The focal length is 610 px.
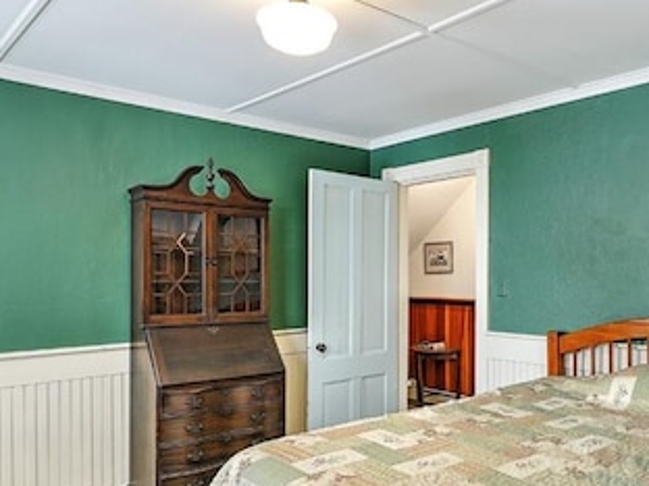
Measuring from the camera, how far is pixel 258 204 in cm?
396

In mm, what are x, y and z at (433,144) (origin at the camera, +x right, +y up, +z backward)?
(811, 712, -4375)

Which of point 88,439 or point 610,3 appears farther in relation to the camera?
point 88,439

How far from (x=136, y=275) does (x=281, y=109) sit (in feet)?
4.55

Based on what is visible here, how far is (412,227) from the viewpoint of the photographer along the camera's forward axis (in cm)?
713

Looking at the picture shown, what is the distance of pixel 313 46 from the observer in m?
2.25

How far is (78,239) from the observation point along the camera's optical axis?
12.2 ft

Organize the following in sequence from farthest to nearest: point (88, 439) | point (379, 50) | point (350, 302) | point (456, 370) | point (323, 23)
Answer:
point (456, 370) → point (350, 302) → point (88, 439) → point (379, 50) → point (323, 23)

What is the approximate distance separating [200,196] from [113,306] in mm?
827

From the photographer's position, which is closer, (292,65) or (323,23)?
(323,23)

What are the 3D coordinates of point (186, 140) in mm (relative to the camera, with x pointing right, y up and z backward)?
(-845, 646, -4091)

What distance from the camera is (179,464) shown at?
11.2ft

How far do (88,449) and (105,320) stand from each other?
737mm

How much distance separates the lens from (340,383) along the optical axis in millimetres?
4287

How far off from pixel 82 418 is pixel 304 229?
1.86 m

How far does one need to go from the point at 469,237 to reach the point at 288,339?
3130 millimetres

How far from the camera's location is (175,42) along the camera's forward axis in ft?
9.99

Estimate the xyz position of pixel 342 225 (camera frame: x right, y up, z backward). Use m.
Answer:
(0.15, 0.12, -4.35)

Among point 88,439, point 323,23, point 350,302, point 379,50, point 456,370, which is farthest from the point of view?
point 456,370

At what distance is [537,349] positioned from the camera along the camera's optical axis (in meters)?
3.56

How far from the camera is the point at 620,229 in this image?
317 cm

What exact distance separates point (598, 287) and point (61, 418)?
3104 mm

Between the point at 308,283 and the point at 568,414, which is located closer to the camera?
the point at 568,414
